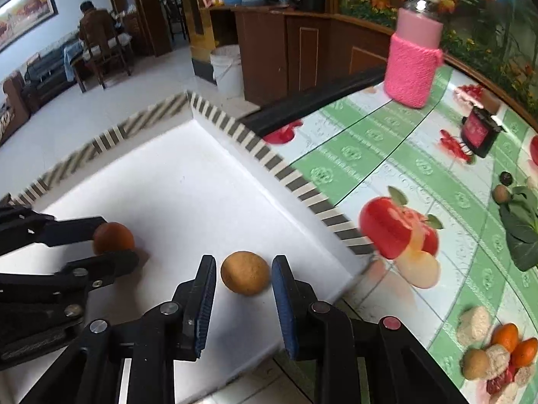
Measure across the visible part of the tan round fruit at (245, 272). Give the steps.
Actual size ≈ 2.6 cm
Edge pixels: (245, 251), (245, 295)
Size in the image = 295 - 251 = 44 px
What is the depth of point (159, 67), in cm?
249.8
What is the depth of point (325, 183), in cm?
19.8
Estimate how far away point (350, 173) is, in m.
0.202
